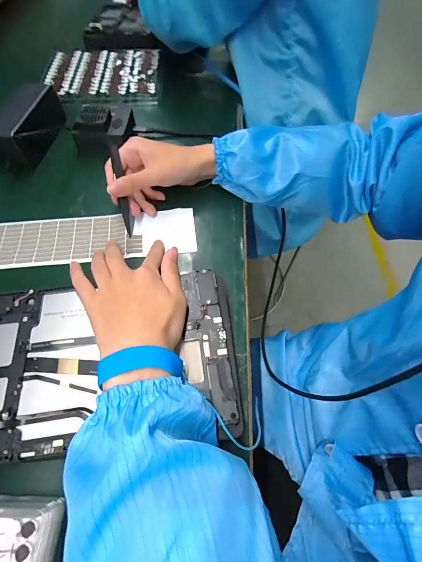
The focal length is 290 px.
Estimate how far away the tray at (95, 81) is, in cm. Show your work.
Edges: (42, 77), (161, 77)
Actual size ~ 21.1 cm
Size in the image = 161 - 42 = 119 px
Distance from the camera = focal length * actual size / size in the image = 290 * 21.1 / 119 = 51.4 cm
